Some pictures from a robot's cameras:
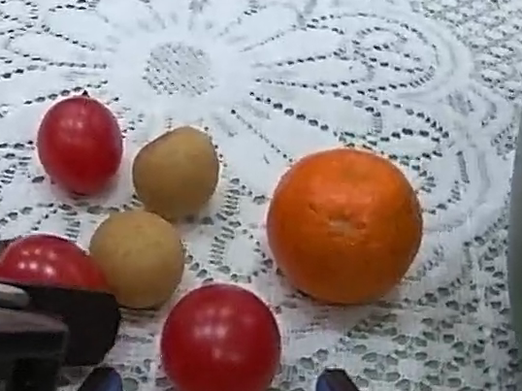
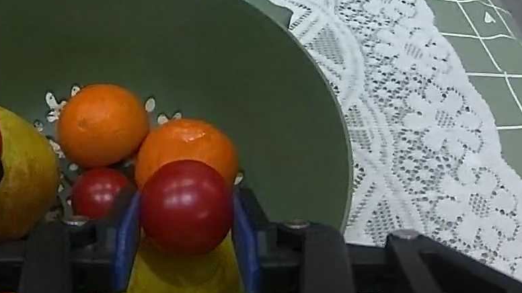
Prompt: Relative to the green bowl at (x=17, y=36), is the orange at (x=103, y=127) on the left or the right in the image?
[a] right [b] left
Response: a

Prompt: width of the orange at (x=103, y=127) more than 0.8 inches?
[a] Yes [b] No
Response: a

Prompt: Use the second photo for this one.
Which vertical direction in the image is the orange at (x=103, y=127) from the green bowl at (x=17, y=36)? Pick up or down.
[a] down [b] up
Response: a

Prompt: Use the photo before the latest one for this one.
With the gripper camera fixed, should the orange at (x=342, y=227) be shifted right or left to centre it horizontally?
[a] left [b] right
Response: a

